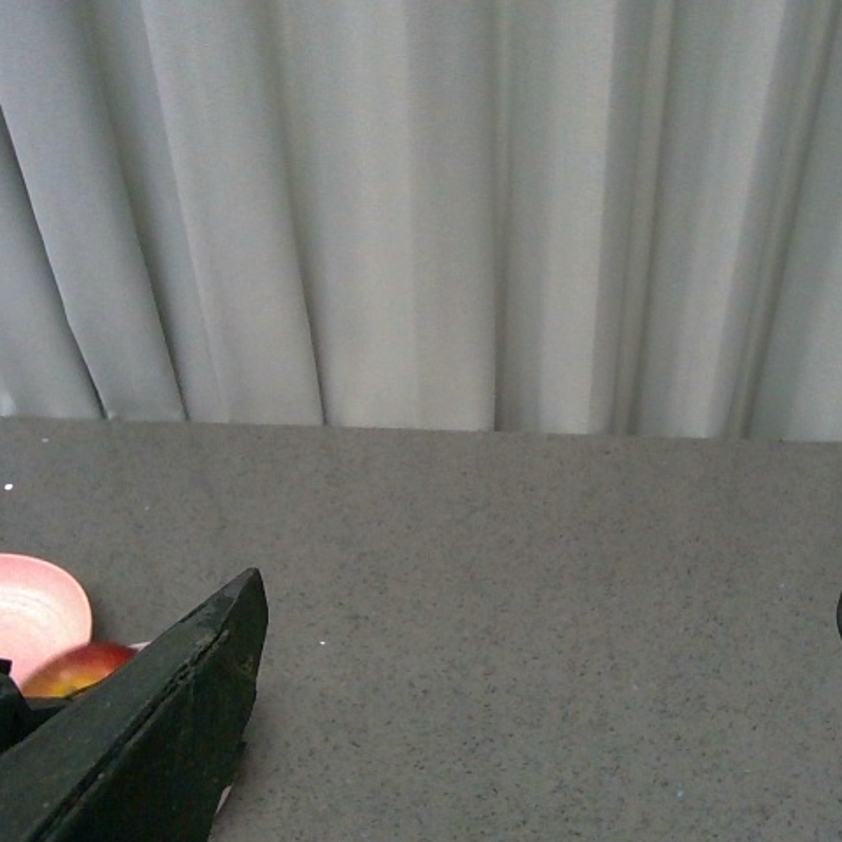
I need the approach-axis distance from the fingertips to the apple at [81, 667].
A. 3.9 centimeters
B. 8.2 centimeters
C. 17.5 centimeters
C
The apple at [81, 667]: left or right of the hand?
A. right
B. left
B
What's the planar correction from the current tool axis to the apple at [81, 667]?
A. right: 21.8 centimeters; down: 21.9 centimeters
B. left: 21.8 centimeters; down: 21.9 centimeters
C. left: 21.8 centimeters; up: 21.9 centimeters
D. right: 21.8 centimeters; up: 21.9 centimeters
B
